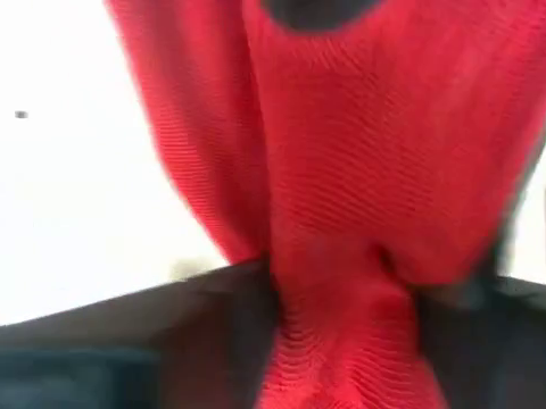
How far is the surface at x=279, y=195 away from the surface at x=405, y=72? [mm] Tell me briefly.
About 38 mm, straight-line.

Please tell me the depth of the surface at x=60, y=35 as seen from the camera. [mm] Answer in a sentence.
I'd estimate 82 mm.

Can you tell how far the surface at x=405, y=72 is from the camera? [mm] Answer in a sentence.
I'd estimate 75 mm.

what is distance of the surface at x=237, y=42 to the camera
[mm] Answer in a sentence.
I'd say 82 mm.

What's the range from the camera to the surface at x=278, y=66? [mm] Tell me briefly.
Around 77 mm.

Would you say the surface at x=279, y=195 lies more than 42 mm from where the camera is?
yes

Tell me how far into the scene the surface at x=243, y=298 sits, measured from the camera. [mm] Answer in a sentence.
Its depth is about 67 mm.

